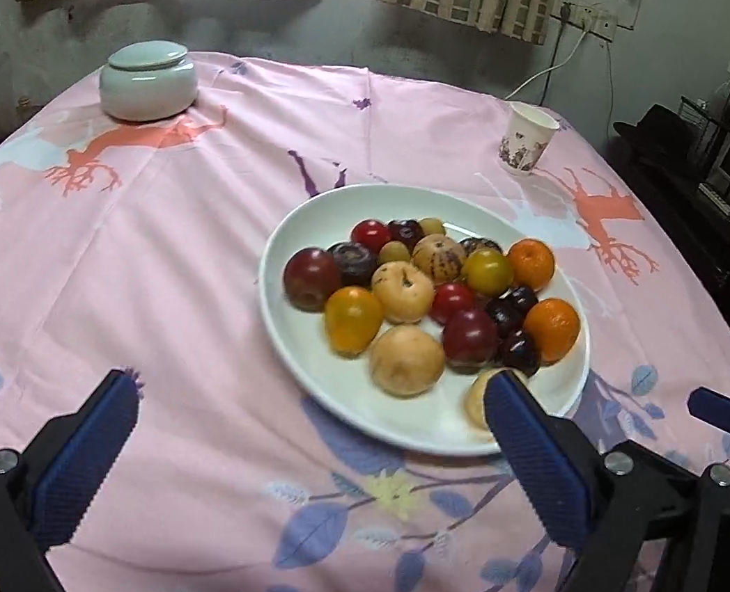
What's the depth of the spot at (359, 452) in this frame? 24.0 centimetres
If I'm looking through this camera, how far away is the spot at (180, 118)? 47.9 centimetres
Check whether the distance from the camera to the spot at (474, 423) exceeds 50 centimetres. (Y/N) N
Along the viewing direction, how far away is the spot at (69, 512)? 6.3 centimetres
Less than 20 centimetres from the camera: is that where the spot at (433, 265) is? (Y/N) N
